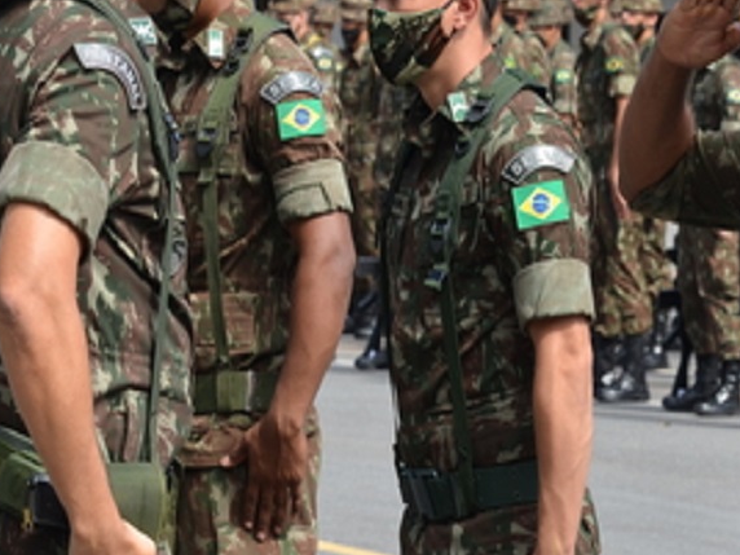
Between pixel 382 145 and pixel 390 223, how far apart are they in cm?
1179

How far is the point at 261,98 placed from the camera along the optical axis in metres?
5.64

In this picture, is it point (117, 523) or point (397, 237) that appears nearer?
point (117, 523)

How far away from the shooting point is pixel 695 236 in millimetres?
14800

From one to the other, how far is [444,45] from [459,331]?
1.92 ft

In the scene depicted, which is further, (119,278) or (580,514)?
(580,514)

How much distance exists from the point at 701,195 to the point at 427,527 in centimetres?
84

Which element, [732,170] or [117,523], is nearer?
[117,523]

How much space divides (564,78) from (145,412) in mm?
13113

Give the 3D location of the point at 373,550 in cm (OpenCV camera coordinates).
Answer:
(1, 107, 1028)

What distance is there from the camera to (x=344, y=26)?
20.3 m

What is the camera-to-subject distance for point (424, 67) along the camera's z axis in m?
5.18

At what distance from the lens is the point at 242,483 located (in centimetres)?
556

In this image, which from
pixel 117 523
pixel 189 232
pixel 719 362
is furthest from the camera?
pixel 719 362

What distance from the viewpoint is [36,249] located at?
377 centimetres

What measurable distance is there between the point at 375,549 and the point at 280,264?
15.5ft

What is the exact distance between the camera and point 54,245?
3785mm

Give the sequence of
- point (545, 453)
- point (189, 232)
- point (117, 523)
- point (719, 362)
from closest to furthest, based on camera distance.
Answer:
point (117, 523) → point (545, 453) → point (189, 232) → point (719, 362)

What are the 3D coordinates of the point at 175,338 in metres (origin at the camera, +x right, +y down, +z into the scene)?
(-0.31, 0.10, 4.14)

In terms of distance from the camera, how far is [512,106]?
5.06 m

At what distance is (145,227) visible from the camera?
4.05m

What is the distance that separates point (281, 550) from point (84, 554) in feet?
5.77

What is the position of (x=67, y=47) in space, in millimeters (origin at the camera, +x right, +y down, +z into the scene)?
(-452, -344, 3940)
